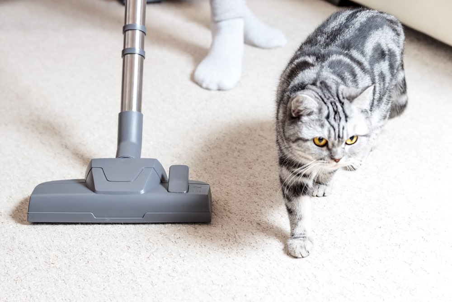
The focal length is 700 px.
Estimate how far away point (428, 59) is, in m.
1.53
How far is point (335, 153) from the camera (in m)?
0.94
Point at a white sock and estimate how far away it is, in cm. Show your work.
Location: (222, 56)
Endpoints: (212, 89), (235, 18)
Size in pixels = √((235 − 212)² + (89 − 18)²) = 75 px
True size ≈ 15.2 cm
Distance = focal length × true size ÷ size in pixels = 700 × 15.2 ÷ 75 = 141.9 cm
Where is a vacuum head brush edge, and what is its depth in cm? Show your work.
Location: (123, 196)
Endpoints: (30, 198), (209, 192)
Size in pixels = √((209 − 30)² + (198 − 192)²) = 179 px
True size ≈ 25.8 cm
Distance = focal length × true size ÷ size in pixels = 700 × 25.8 ÷ 179 = 100.9 cm
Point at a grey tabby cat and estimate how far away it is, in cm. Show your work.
Location: (335, 107)
Endpoints: (286, 247), (373, 11)
Size in pixels = √((373 − 286)² + (247 − 11)²) = 252 px
True size ≈ 36.4 cm
Distance = focal length × true size ÷ size in pixels = 700 × 36.4 ÷ 252 = 101.1 cm
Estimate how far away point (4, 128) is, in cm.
122.2
